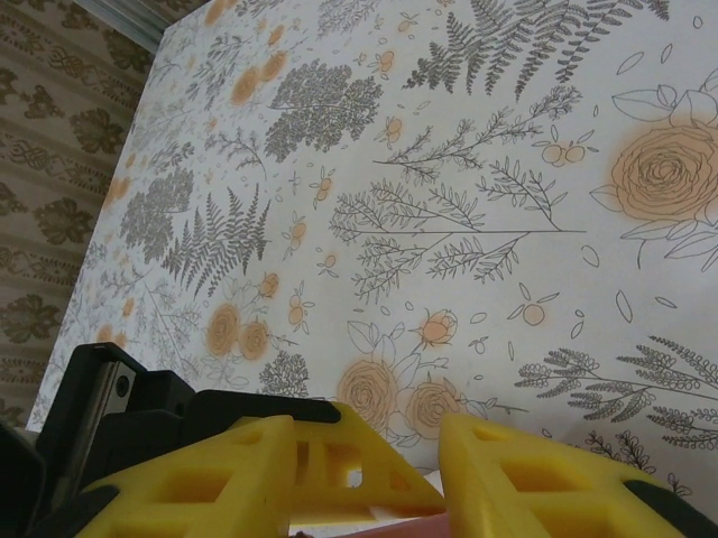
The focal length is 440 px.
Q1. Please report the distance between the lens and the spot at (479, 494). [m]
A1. About 0.065 m

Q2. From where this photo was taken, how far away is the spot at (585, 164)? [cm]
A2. About 19.5 cm

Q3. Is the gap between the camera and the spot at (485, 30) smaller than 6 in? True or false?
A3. False

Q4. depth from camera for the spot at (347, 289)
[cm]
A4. About 26.4 cm

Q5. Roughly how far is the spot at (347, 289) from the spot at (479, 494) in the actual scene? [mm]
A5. About 202 mm

